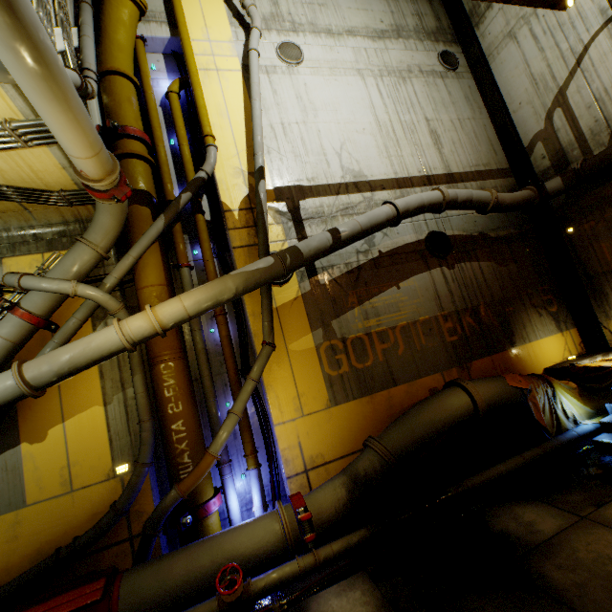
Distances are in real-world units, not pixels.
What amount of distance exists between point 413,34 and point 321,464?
13.5 meters

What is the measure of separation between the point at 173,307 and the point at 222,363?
6.78ft

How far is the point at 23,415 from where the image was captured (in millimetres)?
5410

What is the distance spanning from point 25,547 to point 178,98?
972 cm

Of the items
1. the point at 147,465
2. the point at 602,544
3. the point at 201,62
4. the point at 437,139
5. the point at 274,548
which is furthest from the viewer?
the point at 437,139

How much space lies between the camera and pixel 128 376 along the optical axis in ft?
19.5

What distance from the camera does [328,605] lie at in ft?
13.1

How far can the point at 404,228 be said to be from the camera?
842cm

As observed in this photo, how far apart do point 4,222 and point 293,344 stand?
20.0 ft

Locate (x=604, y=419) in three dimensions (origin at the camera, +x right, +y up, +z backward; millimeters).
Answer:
(5932, -2249, -6074)

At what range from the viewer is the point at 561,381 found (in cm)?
748

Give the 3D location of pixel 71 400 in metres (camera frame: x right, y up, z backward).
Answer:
(-4.32, -1.74, -5.64)

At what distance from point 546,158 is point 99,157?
1150 cm

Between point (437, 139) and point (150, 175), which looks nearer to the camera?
point (150, 175)

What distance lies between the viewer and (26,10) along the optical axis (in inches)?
107

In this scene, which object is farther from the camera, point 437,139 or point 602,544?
point 437,139

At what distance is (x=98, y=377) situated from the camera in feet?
19.1

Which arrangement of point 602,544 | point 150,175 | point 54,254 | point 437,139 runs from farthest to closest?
point 437,139 > point 150,175 > point 54,254 > point 602,544

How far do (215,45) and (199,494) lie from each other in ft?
35.5

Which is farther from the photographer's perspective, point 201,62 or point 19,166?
point 201,62

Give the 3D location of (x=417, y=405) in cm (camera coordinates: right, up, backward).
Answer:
(229, -205, -629)

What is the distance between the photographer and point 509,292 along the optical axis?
8.84 meters

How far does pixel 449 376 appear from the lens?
7.73 metres
